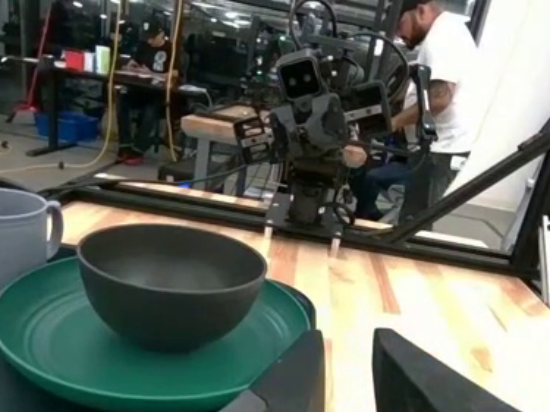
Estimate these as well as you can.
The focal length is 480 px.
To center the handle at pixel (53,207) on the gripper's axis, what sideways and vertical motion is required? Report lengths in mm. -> 252 millimeters to the left, then 42 millimeters down
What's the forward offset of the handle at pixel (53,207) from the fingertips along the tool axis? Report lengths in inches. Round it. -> roughly 13 inches
